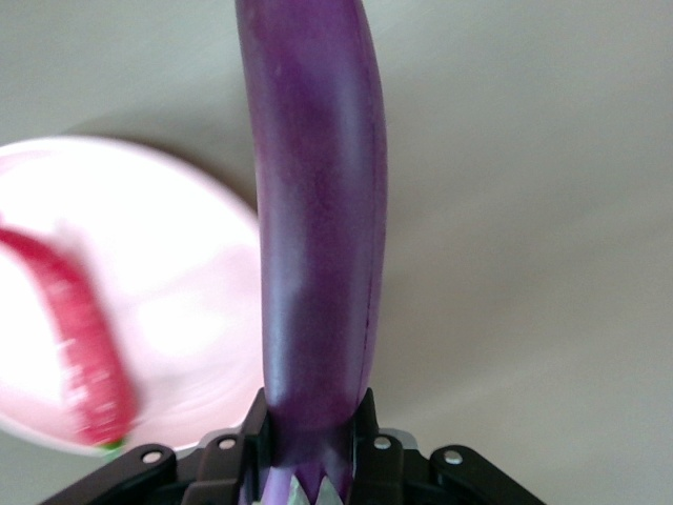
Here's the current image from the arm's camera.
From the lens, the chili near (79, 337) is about 22 centimetres away.
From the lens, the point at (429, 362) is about 29 centimetres away.
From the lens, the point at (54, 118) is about 20 centimetres away.
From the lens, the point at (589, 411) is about 32 centimetres away.
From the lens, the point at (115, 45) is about 19 centimetres away.
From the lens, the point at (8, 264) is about 22 centimetres away.
